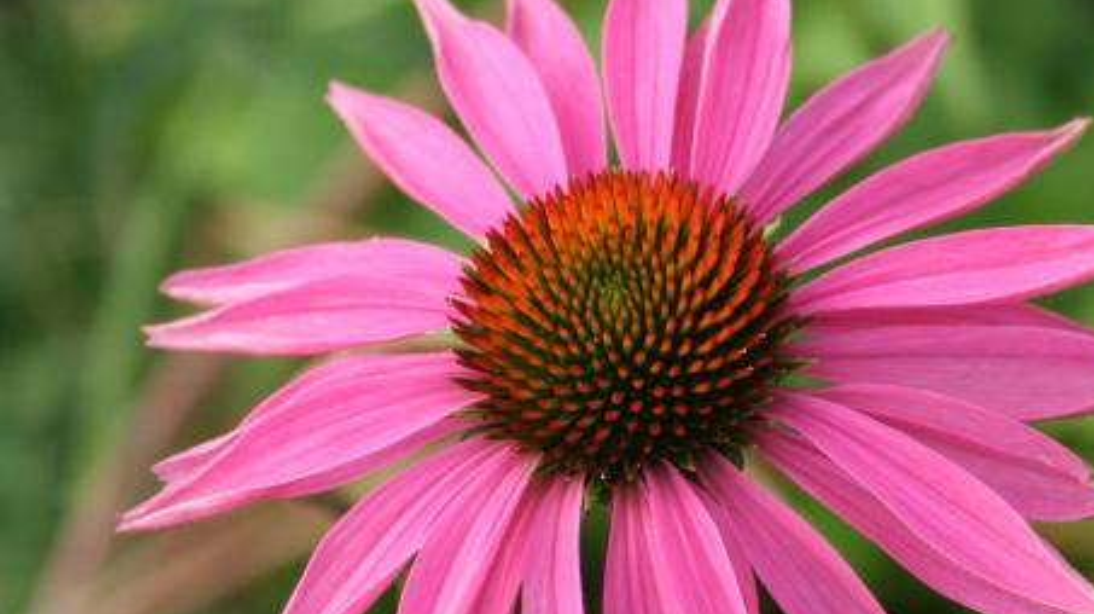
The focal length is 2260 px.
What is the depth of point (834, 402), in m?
0.209
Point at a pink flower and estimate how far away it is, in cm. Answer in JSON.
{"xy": [667, 385], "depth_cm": 21.5}
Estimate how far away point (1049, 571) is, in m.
0.189
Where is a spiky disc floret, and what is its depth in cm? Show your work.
Location: (624, 325)
Edges: (460, 354), (786, 293)
Size in the image = sqrt((786 - 460)^2 + (354 - 293)^2) = 332 px
Physical size: about 3.2 cm
Depth = focal length * physical size / size in the image = 2260 * 3.2 / 332 = 21.8 cm
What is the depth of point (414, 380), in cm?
21.8
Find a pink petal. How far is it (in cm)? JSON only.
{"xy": [1001, 358], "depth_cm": 20.5}
